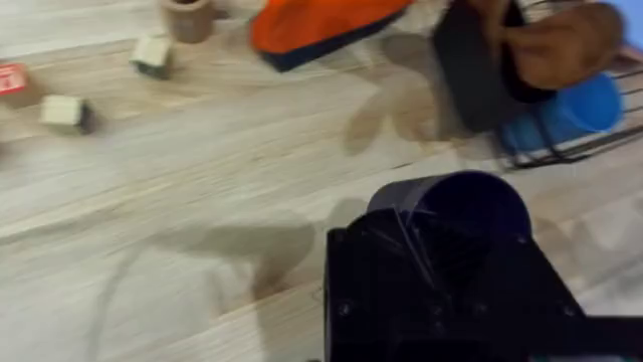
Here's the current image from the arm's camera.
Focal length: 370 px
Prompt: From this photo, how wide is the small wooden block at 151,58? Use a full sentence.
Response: Edge to edge, the small wooden block at 151,58 spans 3.6 centimetres.

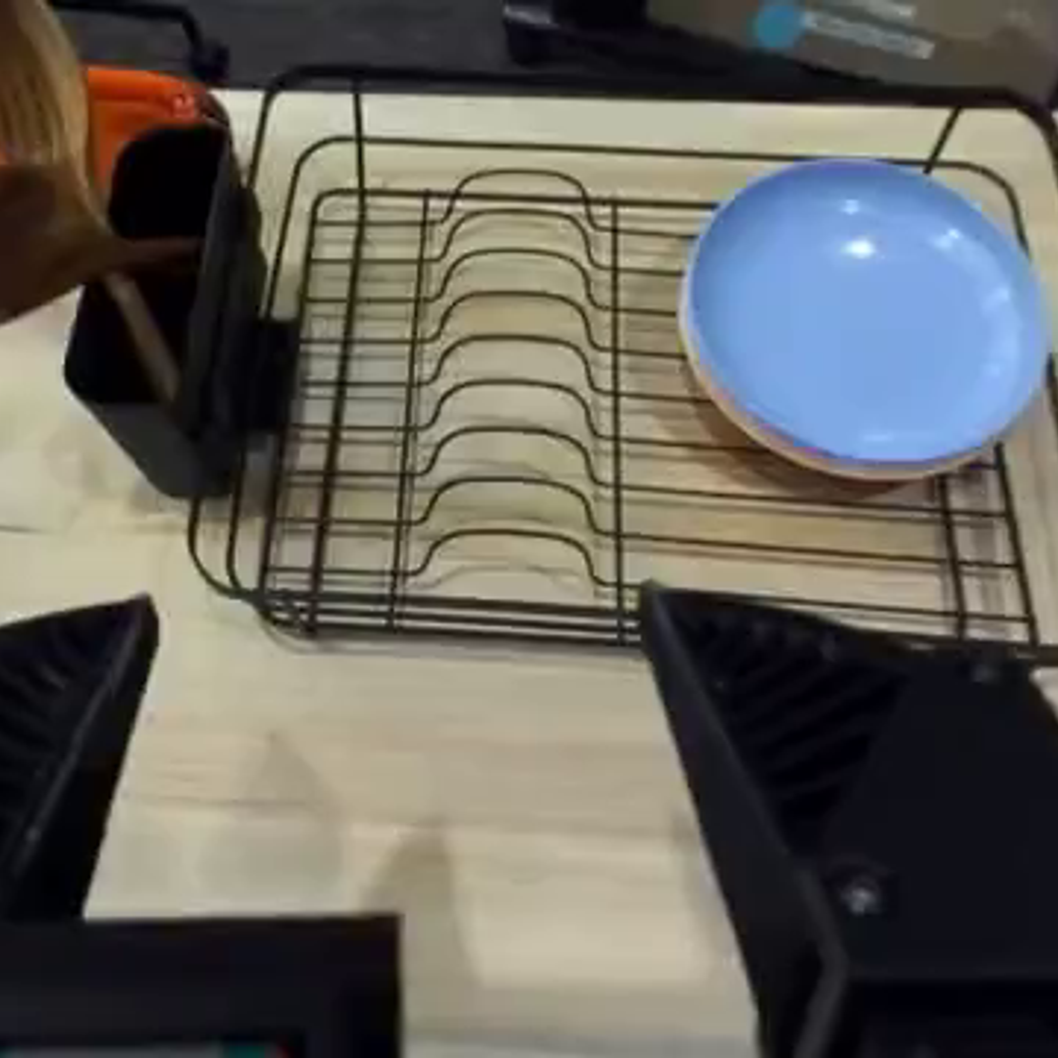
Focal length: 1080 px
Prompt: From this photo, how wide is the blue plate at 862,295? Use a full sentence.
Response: Edge to edge, the blue plate at 862,295 spans 17.4 centimetres.

